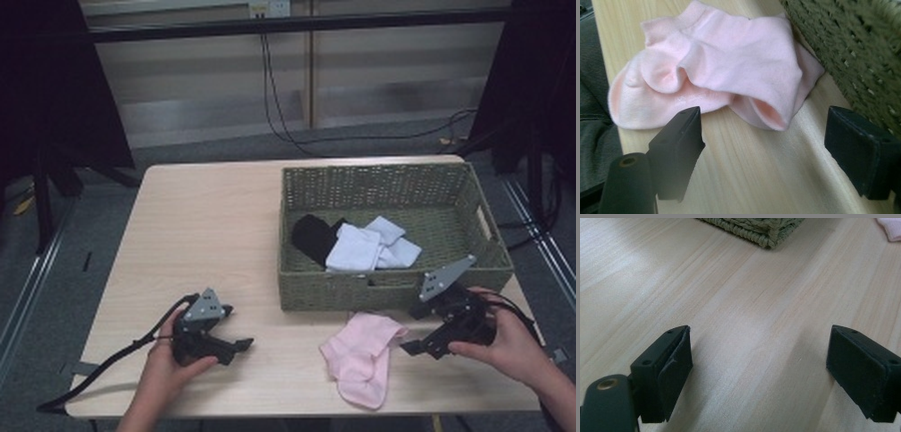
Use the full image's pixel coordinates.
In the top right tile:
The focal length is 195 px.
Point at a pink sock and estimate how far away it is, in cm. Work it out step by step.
Position in the image: (727, 57)
Opposite edges: (627, 64), (821, 66)
Apparent size = √((821 − 627)² + (66 − 64)²) = 194 px
Real size ≈ 15.9 cm
Depth = focal length × real size ÷ apparent size = 195 × 15.9 ÷ 194 = 16.0 cm
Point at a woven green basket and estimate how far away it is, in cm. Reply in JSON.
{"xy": [869, 57], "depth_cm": 10.1}
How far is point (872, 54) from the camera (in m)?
0.098
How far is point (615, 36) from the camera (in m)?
0.195
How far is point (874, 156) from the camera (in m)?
0.067
